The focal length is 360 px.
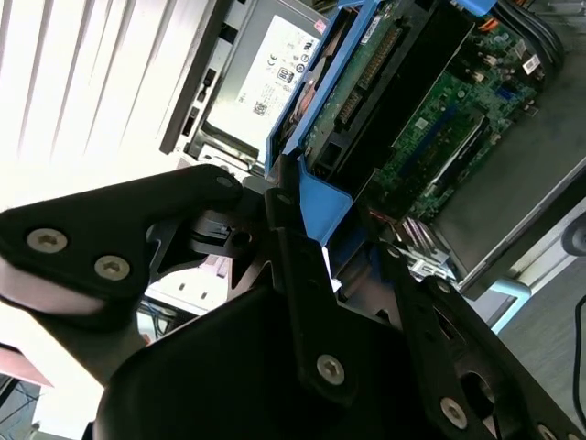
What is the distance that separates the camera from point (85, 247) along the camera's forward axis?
0.07 m

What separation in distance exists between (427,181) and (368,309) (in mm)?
348

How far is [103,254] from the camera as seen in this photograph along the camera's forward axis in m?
0.07

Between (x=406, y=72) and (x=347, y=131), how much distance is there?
2.9 centimetres

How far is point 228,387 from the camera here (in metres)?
0.06

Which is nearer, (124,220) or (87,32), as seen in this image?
(124,220)

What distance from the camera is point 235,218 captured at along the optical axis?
0.344 ft

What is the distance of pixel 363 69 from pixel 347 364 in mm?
105

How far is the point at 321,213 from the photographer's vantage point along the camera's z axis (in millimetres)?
134

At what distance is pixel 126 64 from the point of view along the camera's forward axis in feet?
1.42

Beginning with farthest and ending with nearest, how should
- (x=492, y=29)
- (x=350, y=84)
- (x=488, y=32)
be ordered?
(x=488, y=32), (x=492, y=29), (x=350, y=84)

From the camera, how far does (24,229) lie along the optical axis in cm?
6.6

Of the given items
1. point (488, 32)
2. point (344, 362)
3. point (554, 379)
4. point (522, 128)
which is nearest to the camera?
point (344, 362)

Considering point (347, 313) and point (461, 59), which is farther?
point (461, 59)

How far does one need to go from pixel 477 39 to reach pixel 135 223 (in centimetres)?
44.6

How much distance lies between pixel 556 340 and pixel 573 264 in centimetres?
50.7

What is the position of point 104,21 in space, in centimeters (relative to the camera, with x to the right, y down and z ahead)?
(-21.4, -22.5, 41.0)

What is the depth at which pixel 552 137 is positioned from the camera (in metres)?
0.38

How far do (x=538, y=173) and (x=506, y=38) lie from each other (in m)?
0.16

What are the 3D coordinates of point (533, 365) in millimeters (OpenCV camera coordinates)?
(1357, 828, 2016)

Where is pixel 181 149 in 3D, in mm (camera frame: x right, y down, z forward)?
(-95, -59, 313)

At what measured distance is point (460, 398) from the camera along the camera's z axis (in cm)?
7.2

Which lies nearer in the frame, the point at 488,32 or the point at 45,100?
the point at 488,32
